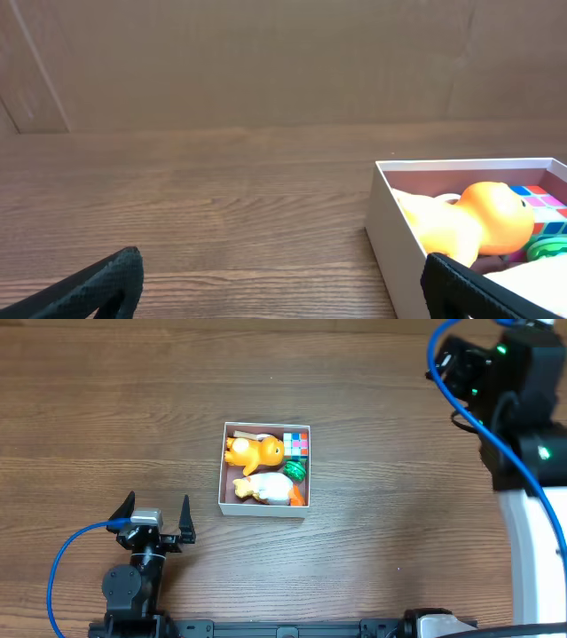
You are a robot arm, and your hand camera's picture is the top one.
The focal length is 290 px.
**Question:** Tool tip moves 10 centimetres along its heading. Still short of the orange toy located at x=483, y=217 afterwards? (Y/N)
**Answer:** Y.

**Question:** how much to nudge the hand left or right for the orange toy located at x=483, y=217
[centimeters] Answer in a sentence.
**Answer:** The side offset from the fingertips to the orange toy located at x=483, y=217 works out to 17.9 centimetres to the right.

